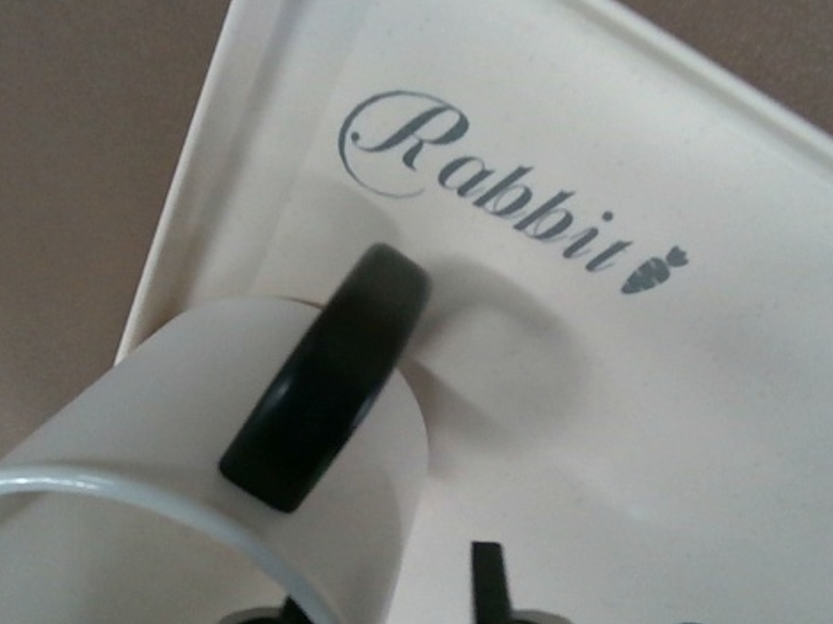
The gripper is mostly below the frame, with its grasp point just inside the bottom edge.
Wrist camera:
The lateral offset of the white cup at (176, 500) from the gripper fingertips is 0.031 m to the left.
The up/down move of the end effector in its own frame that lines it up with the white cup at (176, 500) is 0.044 m up.
